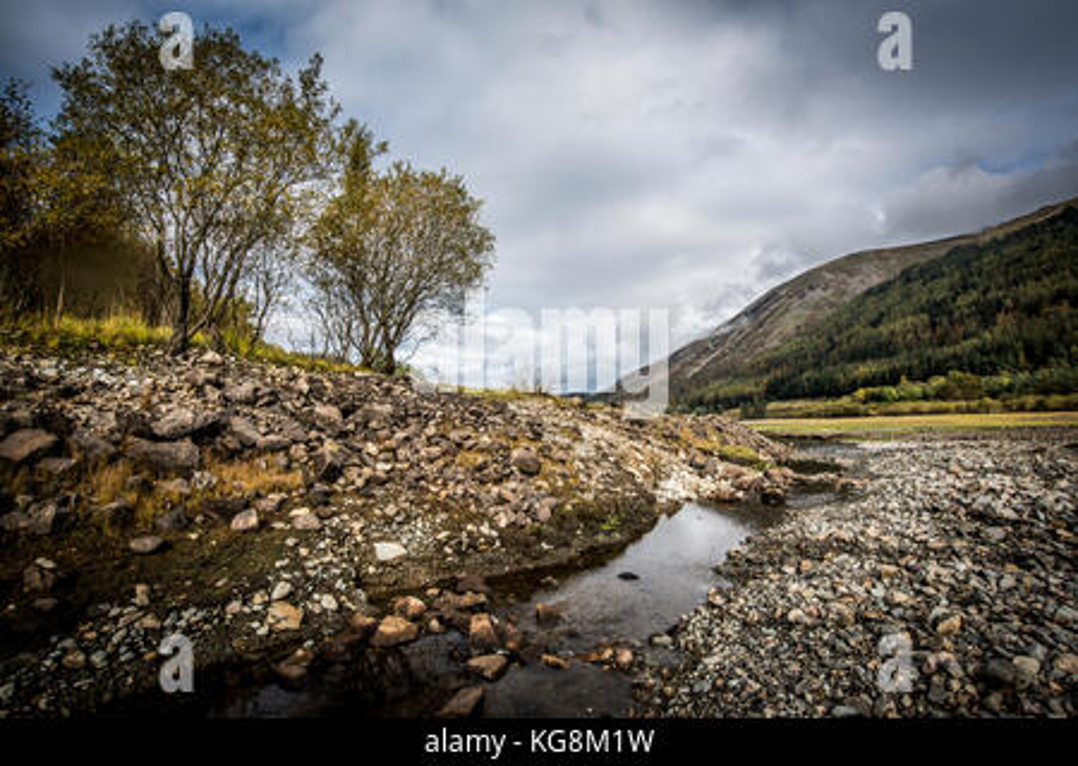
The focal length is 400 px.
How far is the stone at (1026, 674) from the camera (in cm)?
397.5
